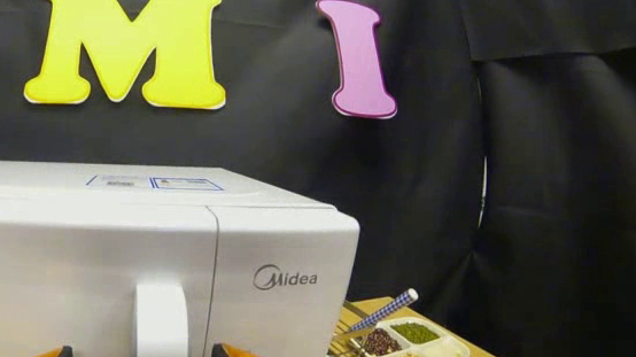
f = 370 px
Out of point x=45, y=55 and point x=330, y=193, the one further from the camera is point x=330, y=193.
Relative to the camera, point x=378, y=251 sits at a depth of 727 millimetres.
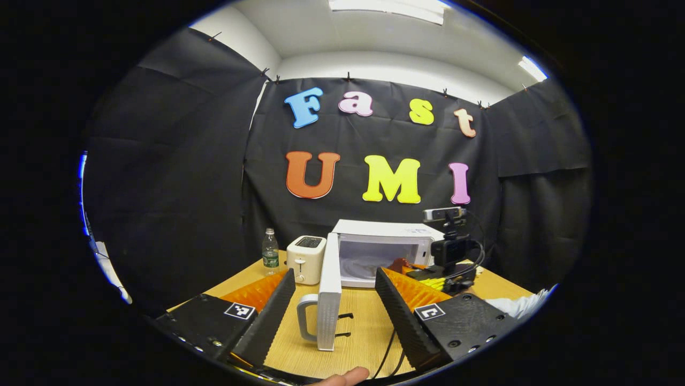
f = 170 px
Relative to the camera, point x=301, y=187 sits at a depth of 890 millimetres.
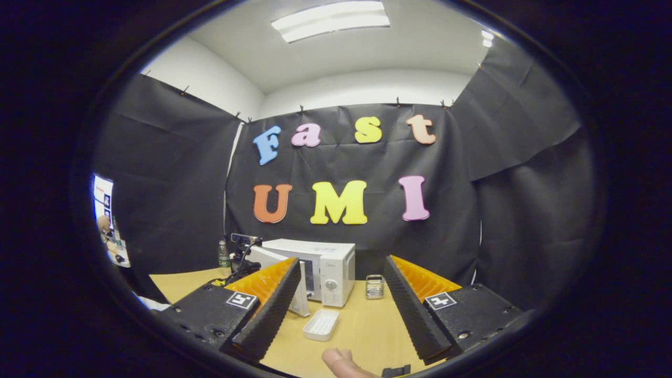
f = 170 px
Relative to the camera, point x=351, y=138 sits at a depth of 1159 millimetres.
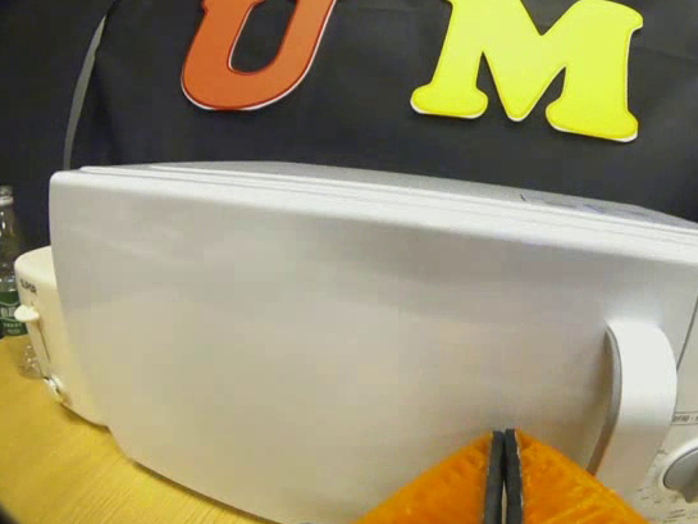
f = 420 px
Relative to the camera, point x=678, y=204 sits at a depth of 428 millimetres.
